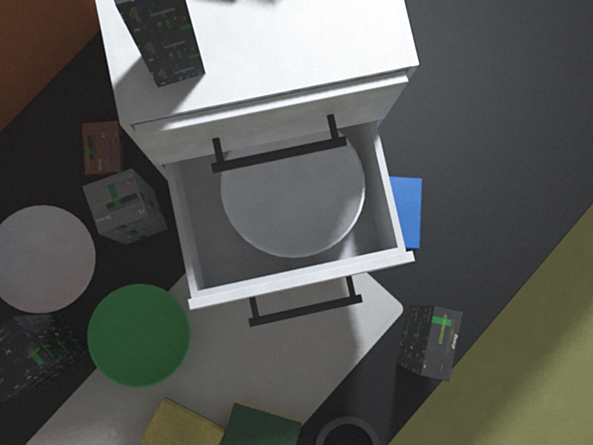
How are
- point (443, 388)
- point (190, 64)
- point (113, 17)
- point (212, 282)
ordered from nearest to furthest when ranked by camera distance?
point (190, 64) → point (113, 17) → point (212, 282) → point (443, 388)

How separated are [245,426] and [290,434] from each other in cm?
6.7

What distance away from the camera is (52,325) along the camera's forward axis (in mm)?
1044

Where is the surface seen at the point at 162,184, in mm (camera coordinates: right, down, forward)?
(-210, -60, 1151)

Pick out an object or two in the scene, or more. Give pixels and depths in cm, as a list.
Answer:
- box [430, 340]: 96.0 cm

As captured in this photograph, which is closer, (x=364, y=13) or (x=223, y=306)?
(x=364, y=13)

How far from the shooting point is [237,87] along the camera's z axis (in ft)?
2.237

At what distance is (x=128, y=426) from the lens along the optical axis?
111.0cm

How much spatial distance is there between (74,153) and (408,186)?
0.523m

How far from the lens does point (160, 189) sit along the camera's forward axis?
3.774 feet

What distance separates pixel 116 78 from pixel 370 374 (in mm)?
650

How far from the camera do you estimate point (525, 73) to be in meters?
1.193

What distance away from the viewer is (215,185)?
986 mm

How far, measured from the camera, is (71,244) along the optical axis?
1.132 metres

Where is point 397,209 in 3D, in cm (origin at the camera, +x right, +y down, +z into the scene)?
(15.5, -2.0, 112.5)

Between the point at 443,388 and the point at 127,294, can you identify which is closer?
the point at 127,294

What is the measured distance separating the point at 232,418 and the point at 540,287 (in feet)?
3.828

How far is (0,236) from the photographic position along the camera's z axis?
3.639 ft
